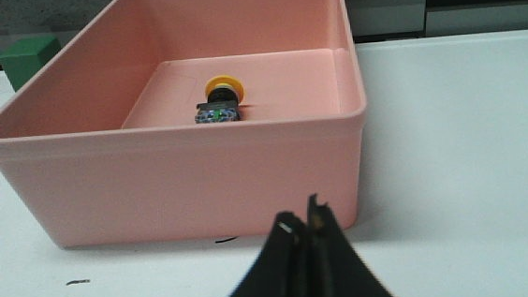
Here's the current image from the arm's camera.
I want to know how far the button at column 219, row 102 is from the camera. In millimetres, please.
422 mm

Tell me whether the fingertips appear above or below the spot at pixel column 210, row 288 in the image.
above

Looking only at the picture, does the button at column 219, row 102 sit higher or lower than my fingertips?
higher

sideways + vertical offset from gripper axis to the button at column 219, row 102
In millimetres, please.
76 mm left, 63 mm down

